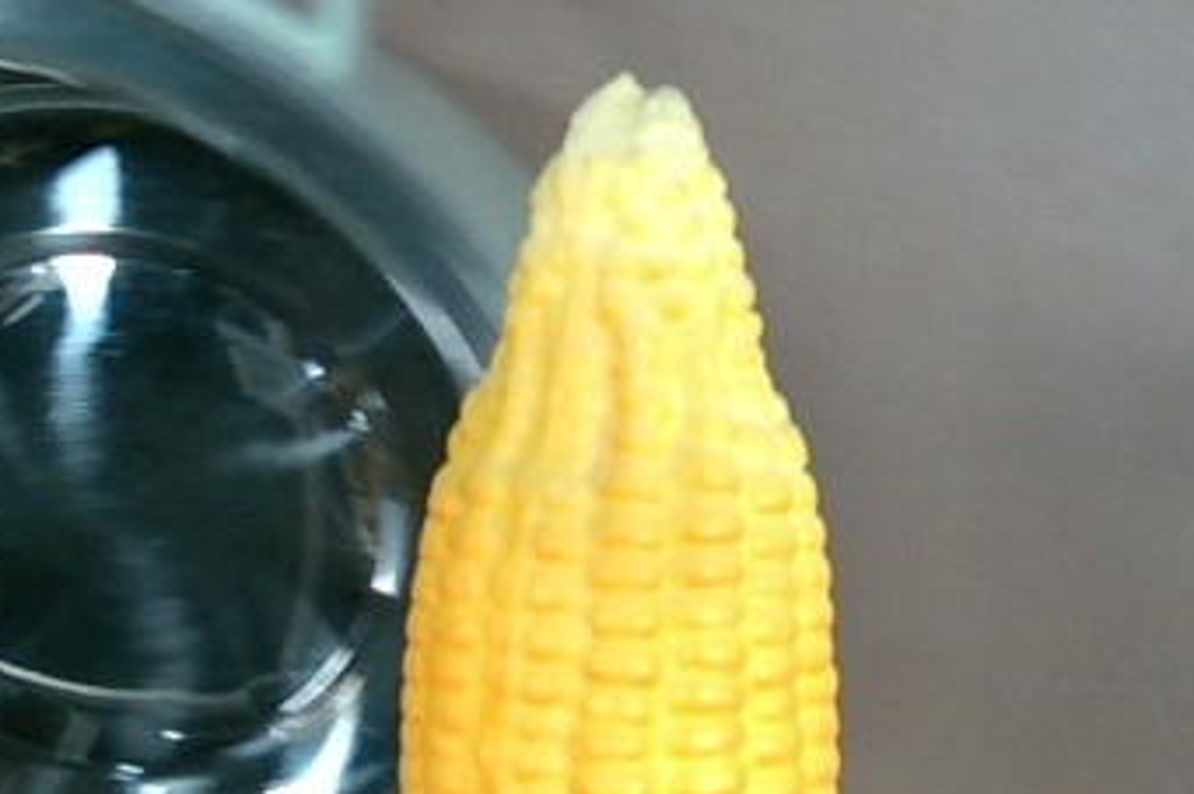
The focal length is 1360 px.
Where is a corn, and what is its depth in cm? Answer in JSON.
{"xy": [621, 666], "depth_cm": 12.1}
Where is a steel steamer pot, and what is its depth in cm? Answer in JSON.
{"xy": [47, 274], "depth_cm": 30.8}
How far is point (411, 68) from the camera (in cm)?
33.9
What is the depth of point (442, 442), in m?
0.32
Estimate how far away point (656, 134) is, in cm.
13.2
